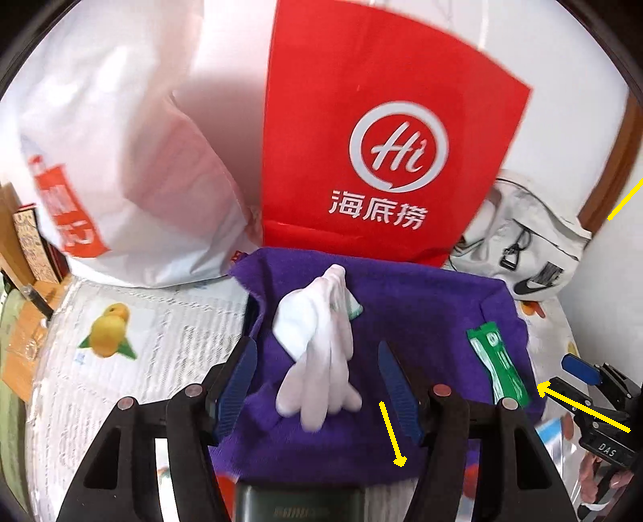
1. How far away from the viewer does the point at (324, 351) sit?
17 centimetres
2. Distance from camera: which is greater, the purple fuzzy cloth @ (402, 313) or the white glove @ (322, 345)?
The purple fuzzy cloth
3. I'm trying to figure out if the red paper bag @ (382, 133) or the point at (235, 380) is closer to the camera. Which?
The point at (235, 380)
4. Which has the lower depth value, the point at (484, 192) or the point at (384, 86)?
The point at (384, 86)
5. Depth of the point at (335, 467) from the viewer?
14 centimetres
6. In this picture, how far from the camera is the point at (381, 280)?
27 centimetres
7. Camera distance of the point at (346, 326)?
20 centimetres
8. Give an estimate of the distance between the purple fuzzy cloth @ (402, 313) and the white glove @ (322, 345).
13 centimetres
